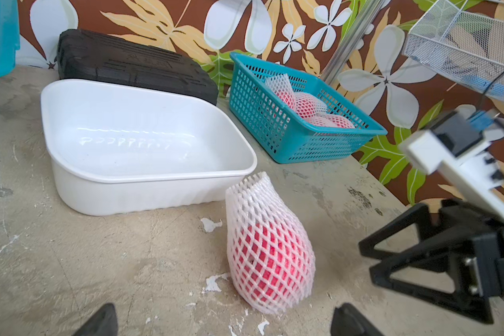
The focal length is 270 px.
Gripper direction (vertical, image) to get away from the black case seen at <101, 57>: down.
The answer for where the white rectangular plastic tub seen at <146, 149> is vertically in the image relative to the black case seen at <101, 57> is down.
In order to be centred horizontally, the white rectangular plastic tub seen at <146, 149> would have to be shifted to the right.
Compared with the jaws, the black case seen at <101, 57> is further to the left in the image.
